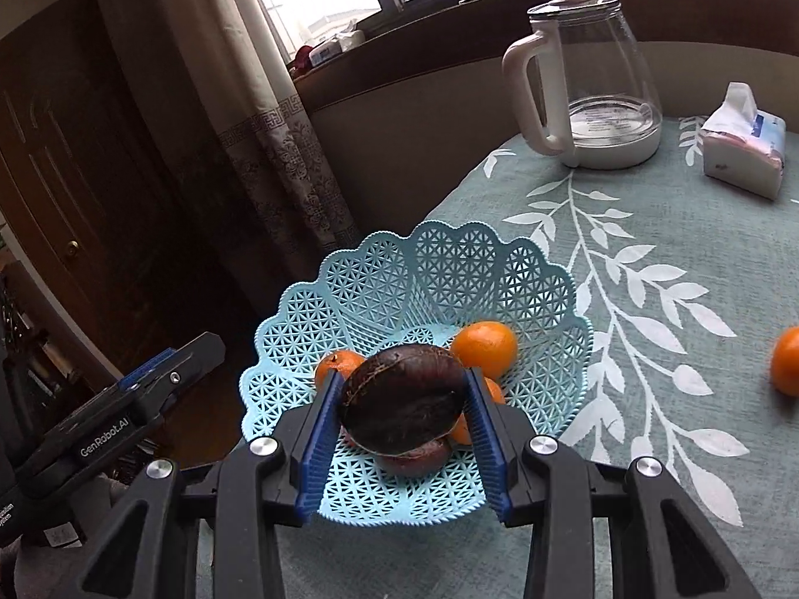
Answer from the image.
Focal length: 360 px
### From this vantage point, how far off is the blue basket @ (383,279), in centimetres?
29.2 cm

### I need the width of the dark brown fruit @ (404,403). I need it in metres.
0.040 m

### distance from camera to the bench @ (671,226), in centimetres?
24.2 cm

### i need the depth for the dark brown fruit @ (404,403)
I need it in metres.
0.100 m

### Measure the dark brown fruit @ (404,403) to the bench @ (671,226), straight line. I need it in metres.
0.280 m

